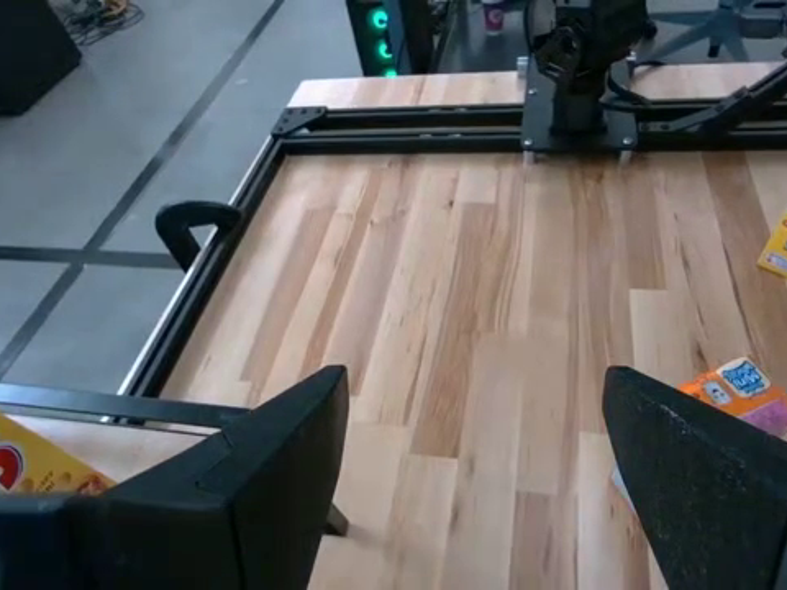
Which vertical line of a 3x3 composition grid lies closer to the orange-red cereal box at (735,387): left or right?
right

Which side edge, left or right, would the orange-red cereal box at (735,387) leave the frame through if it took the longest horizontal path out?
left

